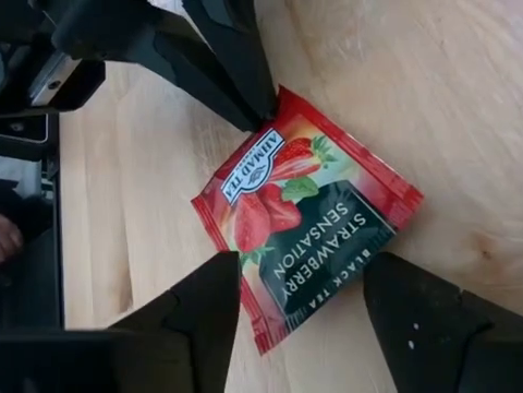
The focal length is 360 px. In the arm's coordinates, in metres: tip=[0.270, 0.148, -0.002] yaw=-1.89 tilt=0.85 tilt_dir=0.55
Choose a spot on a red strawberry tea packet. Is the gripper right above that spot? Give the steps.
Red strawberry tea packet: pixel (304, 203)
Where the gripper would land: (314, 259)
Error right in the picture ≈ -0.005 m
Error up in the picture ≈ 0.018 m
Picture right, in the arm's axes = (cos(yaw), sin(yaw)) = (cos(-1.89), sin(-1.89)) = (-0.314, -0.949)
Picture up, in the arm's axes = (-sin(yaw), cos(yaw)) = (0.949, -0.314)
Move = error right * picture right + error up * picture up = -0.005 * (-0.314, -0.949) + 0.018 * (0.949, -0.314) = (0.019, -0.001) m
Target = tip + move = (0.270, 0.148) + (0.019, -0.001) = (0.289, 0.147) m
Length of the move = sqrt(0.019^2 + (-0.001)^2) = 0.019 m
Lined up (within 0.02 m)? 0.019 < 0.02, so yes
